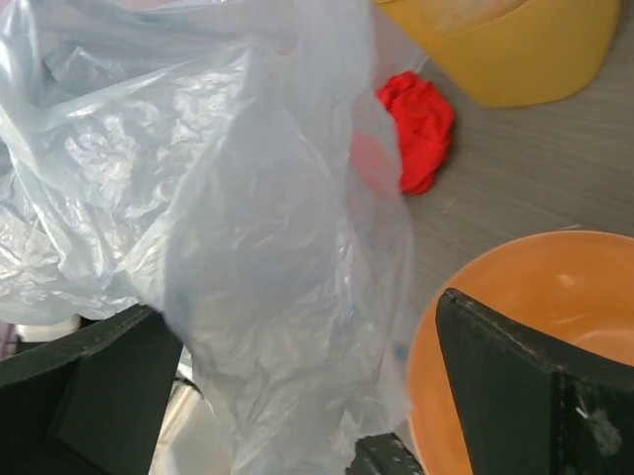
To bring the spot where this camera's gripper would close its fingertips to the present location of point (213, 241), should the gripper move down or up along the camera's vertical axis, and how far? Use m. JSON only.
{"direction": "up", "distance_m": 0.019}

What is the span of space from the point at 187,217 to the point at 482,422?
0.310ft

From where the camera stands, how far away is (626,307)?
42.9 cm

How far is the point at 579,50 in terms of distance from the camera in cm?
55.4

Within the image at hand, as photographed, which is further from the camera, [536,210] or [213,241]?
[536,210]

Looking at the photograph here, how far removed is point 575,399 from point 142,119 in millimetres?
124

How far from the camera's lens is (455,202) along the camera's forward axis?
689 mm

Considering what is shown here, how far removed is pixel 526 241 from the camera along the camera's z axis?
0.34 m

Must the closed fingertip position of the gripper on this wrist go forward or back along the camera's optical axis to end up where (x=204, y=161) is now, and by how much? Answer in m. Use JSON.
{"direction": "back", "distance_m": 0.030}

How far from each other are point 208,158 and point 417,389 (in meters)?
0.31

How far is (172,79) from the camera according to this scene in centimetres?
12.4

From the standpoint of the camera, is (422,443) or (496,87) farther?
(496,87)

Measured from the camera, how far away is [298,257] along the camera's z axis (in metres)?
0.13

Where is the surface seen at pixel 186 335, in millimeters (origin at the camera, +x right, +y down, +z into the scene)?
(-38, 29, 124)

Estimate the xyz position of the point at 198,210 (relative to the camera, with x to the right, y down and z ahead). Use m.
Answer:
(-0.033, -0.008, 0.119)

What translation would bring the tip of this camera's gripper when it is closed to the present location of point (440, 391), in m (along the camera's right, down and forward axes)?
(0.115, 0.120, 0.237)

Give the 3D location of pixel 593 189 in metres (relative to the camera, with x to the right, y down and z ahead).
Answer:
(0.357, -0.062, 0.548)

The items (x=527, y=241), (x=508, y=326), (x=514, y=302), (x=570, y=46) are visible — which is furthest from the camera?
(x=570, y=46)

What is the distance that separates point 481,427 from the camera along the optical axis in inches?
4.27

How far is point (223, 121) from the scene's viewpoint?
0.12m

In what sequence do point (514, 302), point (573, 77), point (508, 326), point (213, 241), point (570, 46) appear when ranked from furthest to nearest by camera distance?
1. point (573, 77)
2. point (570, 46)
3. point (514, 302)
4. point (213, 241)
5. point (508, 326)

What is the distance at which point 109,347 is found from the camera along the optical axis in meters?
0.09

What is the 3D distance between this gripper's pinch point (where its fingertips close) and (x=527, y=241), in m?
0.25

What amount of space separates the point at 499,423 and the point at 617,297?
399 millimetres

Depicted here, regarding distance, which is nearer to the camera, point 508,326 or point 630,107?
point 508,326

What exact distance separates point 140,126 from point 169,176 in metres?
0.02

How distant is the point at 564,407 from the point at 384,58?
921 millimetres
